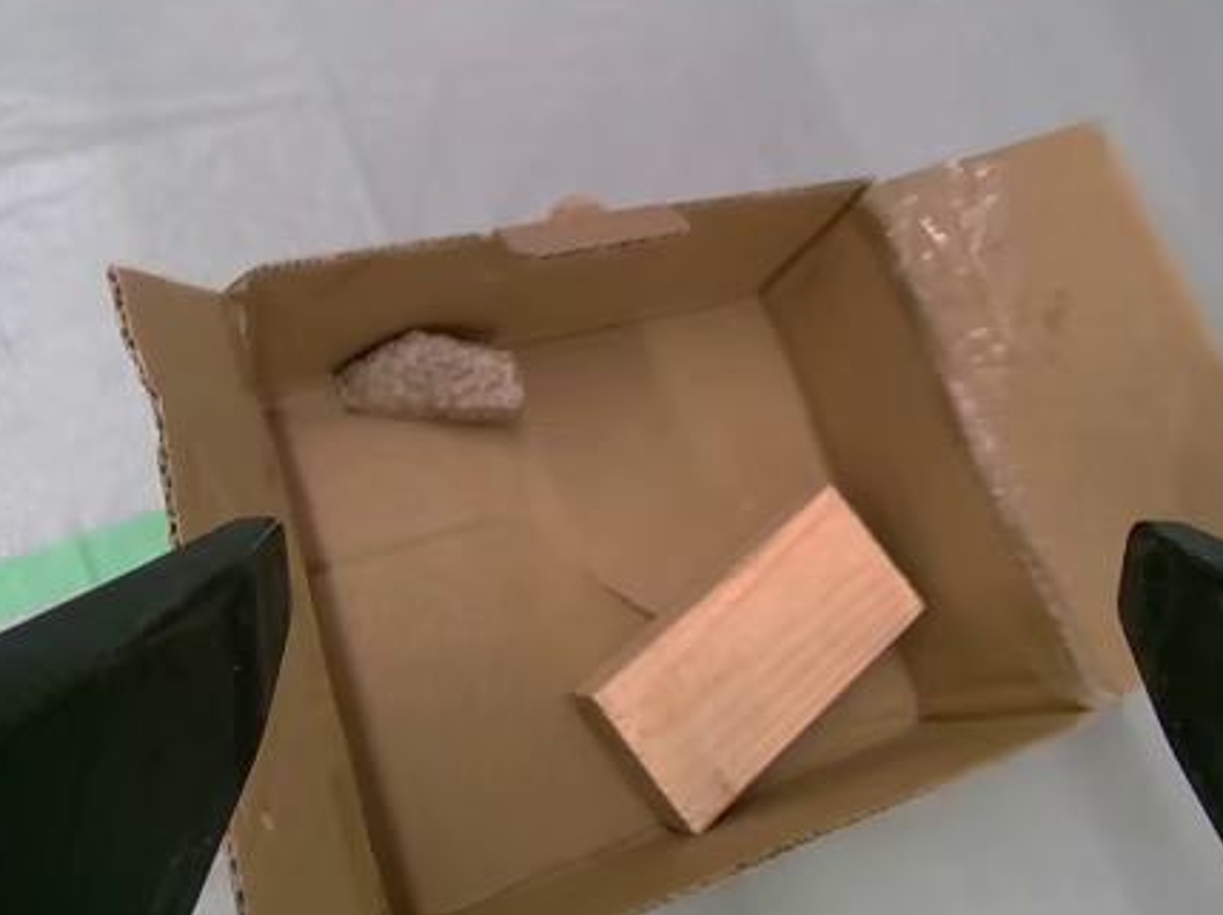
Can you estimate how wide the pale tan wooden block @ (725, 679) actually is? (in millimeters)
Around 59 millimeters, I'd say.
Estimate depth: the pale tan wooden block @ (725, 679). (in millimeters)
395 millimeters.
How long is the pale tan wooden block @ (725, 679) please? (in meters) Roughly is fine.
It measures roughly 0.12 meters.
